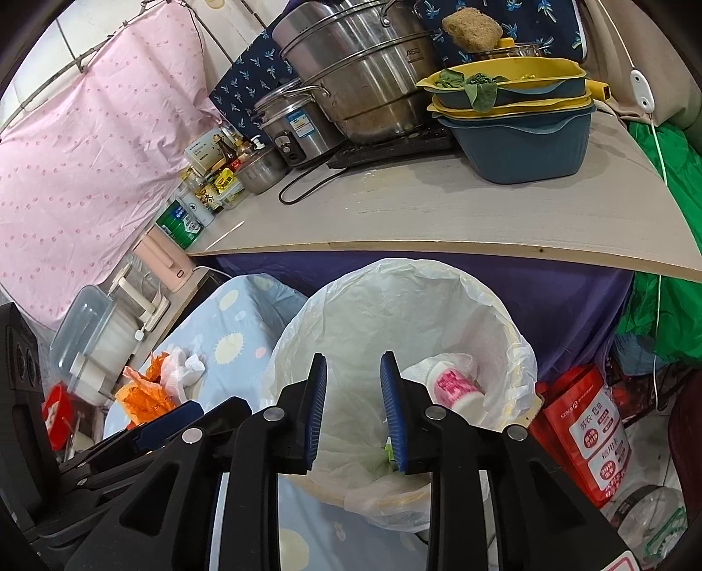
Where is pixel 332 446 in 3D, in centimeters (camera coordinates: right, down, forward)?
(-2.2, 16.0, 25.8)

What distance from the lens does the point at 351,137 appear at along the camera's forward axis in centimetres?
49.0

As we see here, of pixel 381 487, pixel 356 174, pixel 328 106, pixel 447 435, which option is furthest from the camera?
pixel 356 174

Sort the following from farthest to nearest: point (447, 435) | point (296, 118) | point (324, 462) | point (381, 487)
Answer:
point (296, 118)
point (324, 462)
point (381, 487)
point (447, 435)

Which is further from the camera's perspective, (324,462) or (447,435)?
(324,462)

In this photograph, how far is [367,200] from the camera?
1.373 feet

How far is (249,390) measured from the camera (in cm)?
32.7

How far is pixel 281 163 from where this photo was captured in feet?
2.58

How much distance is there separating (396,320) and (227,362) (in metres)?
0.26

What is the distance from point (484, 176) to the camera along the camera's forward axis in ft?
0.99

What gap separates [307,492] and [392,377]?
162mm

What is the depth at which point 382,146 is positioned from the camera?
44.0 centimetres

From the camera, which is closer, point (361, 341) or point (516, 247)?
point (516, 247)

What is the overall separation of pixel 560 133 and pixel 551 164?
50 millimetres

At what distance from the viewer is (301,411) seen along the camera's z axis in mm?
81

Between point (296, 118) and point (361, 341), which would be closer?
point (361, 341)

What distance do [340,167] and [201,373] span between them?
0.47m

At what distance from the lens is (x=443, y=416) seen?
79 millimetres

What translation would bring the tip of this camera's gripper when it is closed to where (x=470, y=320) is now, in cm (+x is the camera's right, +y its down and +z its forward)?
(12.2, -1.0, 13.7)

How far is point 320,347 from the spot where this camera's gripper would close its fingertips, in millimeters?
202

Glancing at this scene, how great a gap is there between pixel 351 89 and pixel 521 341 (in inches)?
17.41

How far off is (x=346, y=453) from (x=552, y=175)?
0.41 m

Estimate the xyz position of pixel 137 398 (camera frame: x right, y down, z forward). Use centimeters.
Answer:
(-38.3, 18.3, 34.5)

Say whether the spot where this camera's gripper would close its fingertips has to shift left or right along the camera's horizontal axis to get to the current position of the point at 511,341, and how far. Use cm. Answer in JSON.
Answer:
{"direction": "right", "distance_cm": 12.1}

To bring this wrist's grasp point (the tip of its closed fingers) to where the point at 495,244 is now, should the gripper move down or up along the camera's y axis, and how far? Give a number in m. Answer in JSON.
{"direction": "up", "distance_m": 0.087}

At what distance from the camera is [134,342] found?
72.5cm

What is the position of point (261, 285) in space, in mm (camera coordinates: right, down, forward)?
(-204, -22, 580)
